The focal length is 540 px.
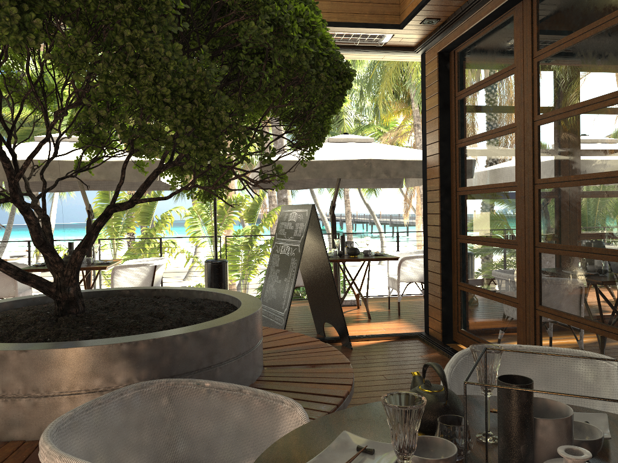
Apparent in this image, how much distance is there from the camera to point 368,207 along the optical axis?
37.7 meters

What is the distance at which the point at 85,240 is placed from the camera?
252 centimetres

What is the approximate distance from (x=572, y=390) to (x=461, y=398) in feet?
2.07

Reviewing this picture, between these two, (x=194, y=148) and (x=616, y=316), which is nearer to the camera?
(x=194, y=148)

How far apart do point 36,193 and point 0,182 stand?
28969 mm

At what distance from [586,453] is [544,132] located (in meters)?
3.17

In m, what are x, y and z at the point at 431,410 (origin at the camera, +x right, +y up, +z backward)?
(0.30, -0.46, -1.31)

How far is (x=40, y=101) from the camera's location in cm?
201

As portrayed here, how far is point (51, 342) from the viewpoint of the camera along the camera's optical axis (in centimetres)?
217

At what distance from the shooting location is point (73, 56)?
1.42m

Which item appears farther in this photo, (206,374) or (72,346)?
(206,374)

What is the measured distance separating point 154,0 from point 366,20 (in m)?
3.63

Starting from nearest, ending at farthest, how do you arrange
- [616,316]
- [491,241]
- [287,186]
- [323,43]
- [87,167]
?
[323,43], [616,316], [87,167], [491,241], [287,186]

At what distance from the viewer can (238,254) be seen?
13.6 meters

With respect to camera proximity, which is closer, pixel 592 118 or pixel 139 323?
pixel 139 323

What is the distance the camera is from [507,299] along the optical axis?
13.9 feet

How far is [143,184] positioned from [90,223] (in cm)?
514

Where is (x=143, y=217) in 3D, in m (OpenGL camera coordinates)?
(-3.67, 0.09, -11.86)

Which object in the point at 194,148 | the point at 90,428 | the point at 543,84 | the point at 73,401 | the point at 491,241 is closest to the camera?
the point at 90,428

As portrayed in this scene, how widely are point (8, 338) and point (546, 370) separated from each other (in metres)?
2.18

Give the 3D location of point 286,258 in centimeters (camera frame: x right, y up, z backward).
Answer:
(-22, -36, -515)

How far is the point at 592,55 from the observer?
3228 millimetres

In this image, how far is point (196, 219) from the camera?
46.8 ft
